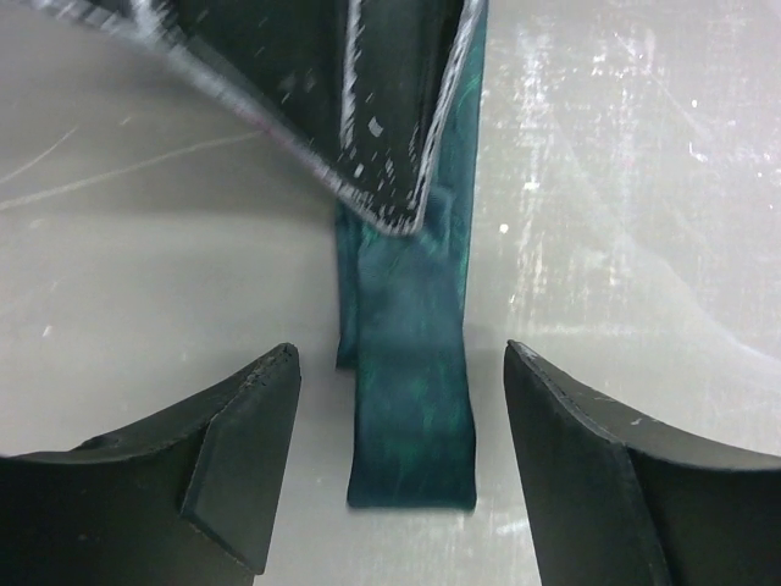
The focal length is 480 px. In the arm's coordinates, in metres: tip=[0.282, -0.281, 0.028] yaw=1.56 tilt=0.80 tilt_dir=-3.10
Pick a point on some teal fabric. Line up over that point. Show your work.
Teal fabric: pixel (403, 286)
Going straight down, the gripper lands at: (399, 355)
Offset right in the image: about 0.002 m
Offset up in the image: about 0.022 m
Image right, in the arm's axes = (cos(yaw), sin(yaw)) = (cos(1.56), sin(1.56)) = (0.011, 1.000)
Image up, in the arm's axes = (-sin(yaw), cos(yaw)) = (-1.000, 0.011)
Move = offset right * image right + offset up * image up = 0.002 * (0.011, 1.000) + 0.022 * (-1.000, 0.011) = (-0.022, 0.002) m
Target = tip + move = (0.282, -0.281) + (-0.022, 0.002) = (0.260, -0.279) m
Distance to move = sqrt((-0.022)^2 + 0.002^2) = 0.022 m
Lined up to begin with (within 0.02 m)? 0.022 >= 0.02, so no
